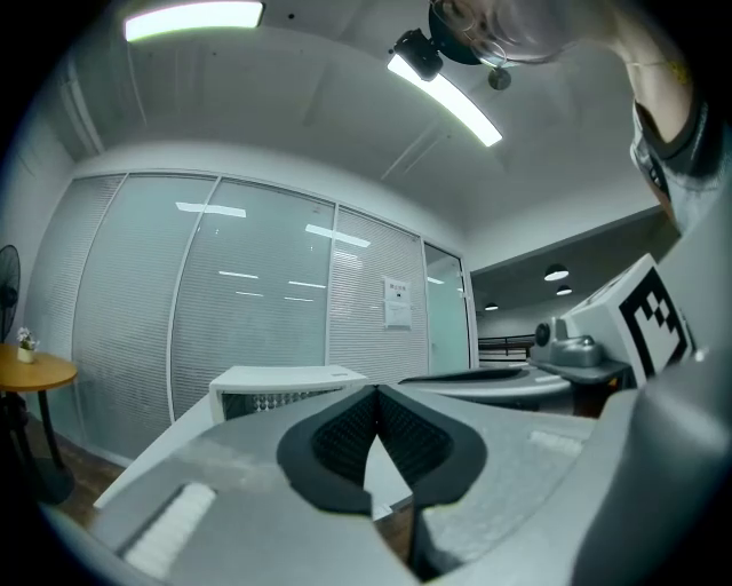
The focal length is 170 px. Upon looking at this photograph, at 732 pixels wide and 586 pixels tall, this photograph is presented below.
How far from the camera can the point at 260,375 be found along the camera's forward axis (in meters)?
0.411

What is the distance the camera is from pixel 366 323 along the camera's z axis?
1.386m

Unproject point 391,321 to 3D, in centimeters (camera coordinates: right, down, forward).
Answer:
(20.1, 21.5, 151.1)

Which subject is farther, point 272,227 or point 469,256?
point 469,256

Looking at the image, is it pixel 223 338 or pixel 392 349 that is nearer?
pixel 223 338

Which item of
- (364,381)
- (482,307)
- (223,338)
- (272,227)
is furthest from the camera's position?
(482,307)

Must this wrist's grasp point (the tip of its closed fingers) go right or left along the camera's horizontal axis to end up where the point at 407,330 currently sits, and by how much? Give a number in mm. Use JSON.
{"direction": "right", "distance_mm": 354}

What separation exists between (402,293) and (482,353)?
12.120 ft

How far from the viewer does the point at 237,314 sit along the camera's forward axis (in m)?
0.953

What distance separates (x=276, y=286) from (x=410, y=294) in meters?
1.190

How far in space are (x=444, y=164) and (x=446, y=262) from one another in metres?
1.334

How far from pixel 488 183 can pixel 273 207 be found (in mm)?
2859

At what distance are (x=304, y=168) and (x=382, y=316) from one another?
62.17 inches

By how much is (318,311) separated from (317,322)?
7.5 cm

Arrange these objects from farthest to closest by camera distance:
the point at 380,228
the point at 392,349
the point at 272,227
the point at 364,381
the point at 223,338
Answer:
1. the point at 380,228
2. the point at 392,349
3. the point at 272,227
4. the point at 223,338
5. the point at 364,381

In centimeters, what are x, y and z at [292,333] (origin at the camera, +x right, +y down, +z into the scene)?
(-52.1, 25.0, 110.2)

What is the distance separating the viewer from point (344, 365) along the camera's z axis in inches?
48.24

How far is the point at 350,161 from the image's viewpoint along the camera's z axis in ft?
5.404

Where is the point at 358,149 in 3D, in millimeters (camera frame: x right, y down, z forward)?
(-124, -1750, 1677)

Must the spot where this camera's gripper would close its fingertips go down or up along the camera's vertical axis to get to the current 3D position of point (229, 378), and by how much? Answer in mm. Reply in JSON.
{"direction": "down", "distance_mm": 148}

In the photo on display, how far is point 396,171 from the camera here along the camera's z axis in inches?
72.20

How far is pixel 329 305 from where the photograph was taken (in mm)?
1268

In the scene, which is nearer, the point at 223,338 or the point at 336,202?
the point at 223,338

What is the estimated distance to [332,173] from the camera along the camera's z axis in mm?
1516

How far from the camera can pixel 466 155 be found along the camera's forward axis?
1.689 m

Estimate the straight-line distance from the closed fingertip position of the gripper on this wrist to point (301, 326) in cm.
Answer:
114.8

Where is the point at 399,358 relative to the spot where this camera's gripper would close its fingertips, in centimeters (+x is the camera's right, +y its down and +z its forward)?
(26.5, 49.9, 136.3)
